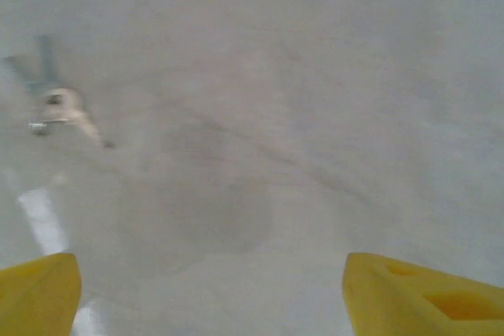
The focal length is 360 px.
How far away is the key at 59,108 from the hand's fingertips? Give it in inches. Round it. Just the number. 5
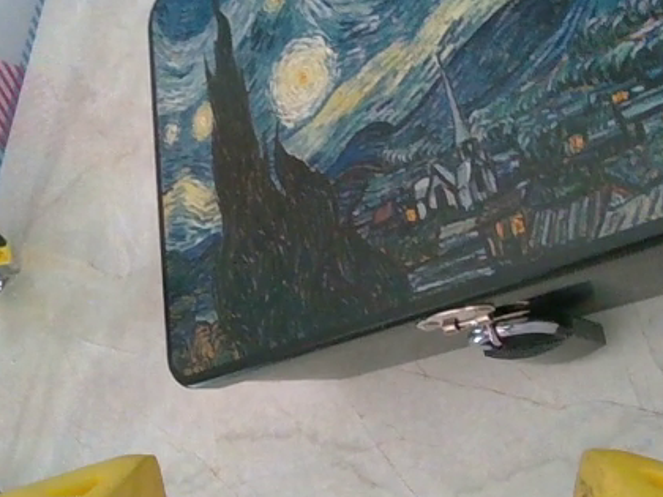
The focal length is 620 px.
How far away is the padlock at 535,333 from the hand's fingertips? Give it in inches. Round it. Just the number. 4
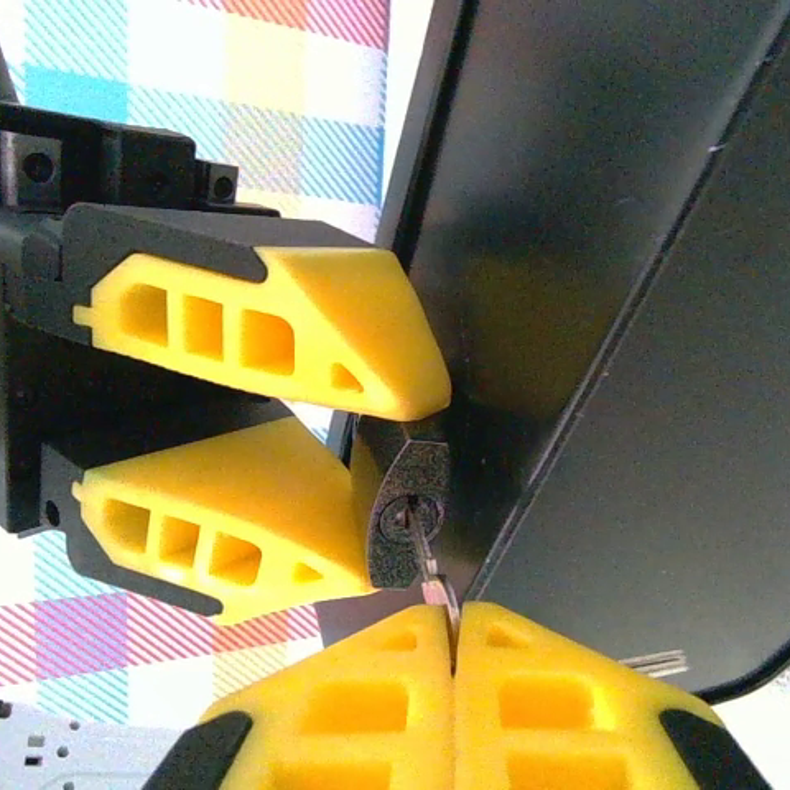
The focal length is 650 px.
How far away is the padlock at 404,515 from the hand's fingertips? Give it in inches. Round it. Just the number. 1
